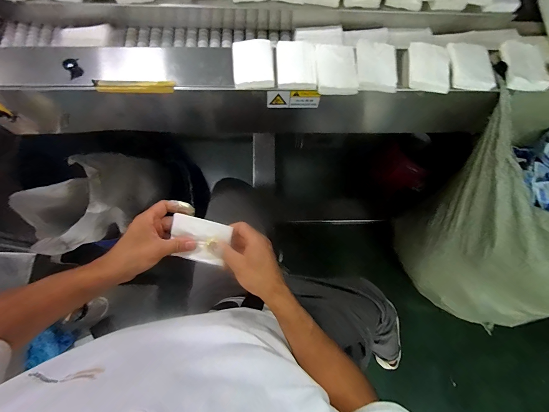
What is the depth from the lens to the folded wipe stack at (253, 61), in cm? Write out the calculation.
Edge pixels: (254, 39), (254, 89)
Physical span across the view ~ 9.6 cm
Span in pixels = 89 - 39 = 50 px
Focal length ~ 270 px
Depth = focal length * physical span / span in pixels = 270 * 9.6 / 50 = 51.8 cm
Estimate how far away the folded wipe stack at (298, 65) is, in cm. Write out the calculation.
Edge pixels: (296, 41), (296, 89)
Physical span across the view ~ 9.2 cm
Span in pixels = 89 - 41 = 48 px
Depth = focal length * physical span / span in pixels = 270 * 9.2 / 48 = 51.8 cm
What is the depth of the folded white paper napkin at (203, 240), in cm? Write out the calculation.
Edge pixels: (171, 227), (230, 243)
Physical span across the view ~ 10.4 cm
Span in pixels = sqrt((230 - 171)**2 + (243 - 227)**2) = 61 px
Depth = focal length * physical span / span in pixels = 270 * 10.4 / 61 = 46.0 cm
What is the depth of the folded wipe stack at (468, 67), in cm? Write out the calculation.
Edge pixels: (446, 45), (495, 86)
Physical span across the view ~ 12.4 cm
Span in pixels = sqrt((495 - 446)**2 + (86 - 45)**2) = 64 px
Depth = focal length * physical span / span in pixels = 270 * 12.4 / 64 = 52.3 cm
